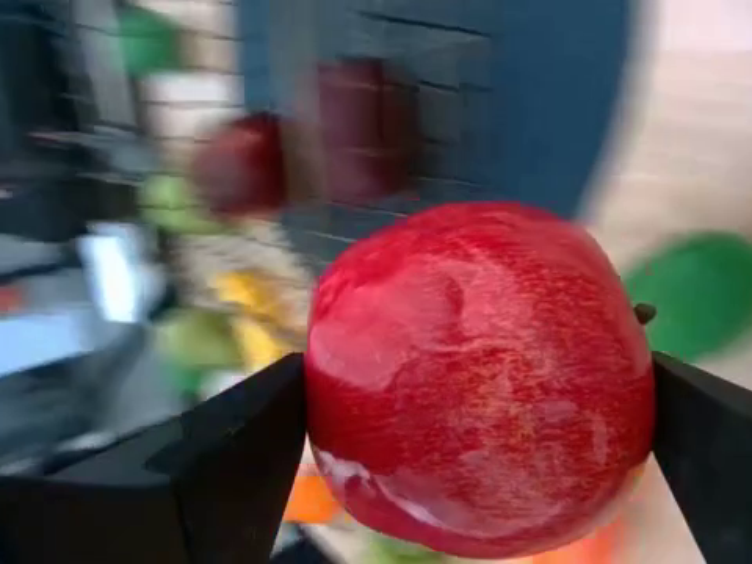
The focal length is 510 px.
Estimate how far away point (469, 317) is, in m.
0.09
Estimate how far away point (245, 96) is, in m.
0.46
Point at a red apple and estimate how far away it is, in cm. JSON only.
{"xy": [478, 376], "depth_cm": 8.2}
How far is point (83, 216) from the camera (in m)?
0.61
